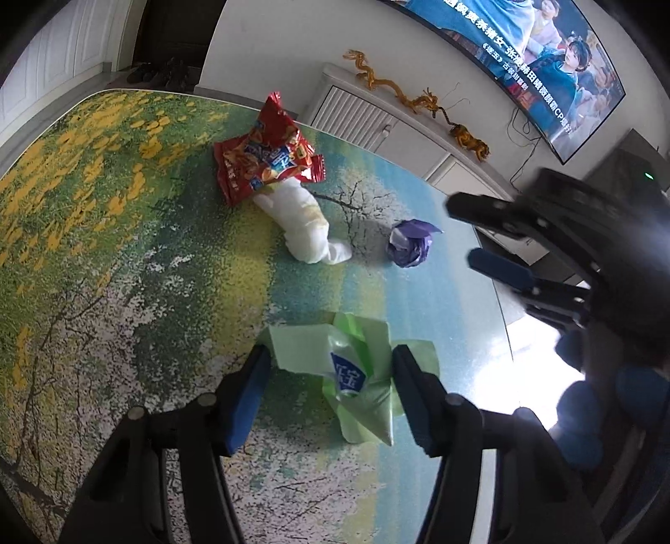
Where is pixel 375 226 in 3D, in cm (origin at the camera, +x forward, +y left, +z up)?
(22.4, -4.0, 4.9)

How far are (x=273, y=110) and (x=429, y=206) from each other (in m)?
0.226

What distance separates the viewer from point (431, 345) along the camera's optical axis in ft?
0.476

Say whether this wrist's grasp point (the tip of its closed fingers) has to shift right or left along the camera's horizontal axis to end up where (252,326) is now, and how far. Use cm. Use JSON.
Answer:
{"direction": "left", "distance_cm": 4.3}

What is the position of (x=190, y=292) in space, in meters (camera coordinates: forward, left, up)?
(0.125, 0.077, -0.006)

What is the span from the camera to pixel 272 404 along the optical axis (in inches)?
4.60

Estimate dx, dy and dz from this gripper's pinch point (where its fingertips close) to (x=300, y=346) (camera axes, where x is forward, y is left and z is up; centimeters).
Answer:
(-2.6, 1.3, 0.8)

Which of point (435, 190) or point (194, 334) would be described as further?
point (435, 190)

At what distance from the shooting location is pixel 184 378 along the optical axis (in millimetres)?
103

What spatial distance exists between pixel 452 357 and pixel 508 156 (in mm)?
1608

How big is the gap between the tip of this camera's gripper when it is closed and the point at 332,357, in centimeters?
2.8

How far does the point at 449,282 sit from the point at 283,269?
0.546ft

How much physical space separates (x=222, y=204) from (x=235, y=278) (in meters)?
0.060

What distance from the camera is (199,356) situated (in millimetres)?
112

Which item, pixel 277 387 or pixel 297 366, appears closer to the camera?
pixel 297 366

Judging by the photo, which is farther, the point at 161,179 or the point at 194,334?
the point at 161,179

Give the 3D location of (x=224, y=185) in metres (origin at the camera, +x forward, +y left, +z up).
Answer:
(0.158, 0.074, 0.066)

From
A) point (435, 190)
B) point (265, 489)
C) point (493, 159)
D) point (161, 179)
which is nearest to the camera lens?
point (265, 489)

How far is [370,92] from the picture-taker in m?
0.776

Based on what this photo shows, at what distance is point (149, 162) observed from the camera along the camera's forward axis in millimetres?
150

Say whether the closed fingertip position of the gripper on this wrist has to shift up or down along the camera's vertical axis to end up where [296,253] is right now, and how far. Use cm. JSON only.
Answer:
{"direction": "up", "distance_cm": 5.2}

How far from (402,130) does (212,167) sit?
95.4 cm

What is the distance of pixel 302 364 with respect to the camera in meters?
0.102

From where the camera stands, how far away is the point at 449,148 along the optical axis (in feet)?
3.026

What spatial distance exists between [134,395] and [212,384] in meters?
0.042

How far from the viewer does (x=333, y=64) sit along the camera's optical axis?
0.844 meters

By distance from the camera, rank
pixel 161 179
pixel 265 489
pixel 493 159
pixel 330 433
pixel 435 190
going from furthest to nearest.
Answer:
pixel 493 159 → pixel 435 190 → pixel 161 179 → pixel 330 433 → pixel 265 489
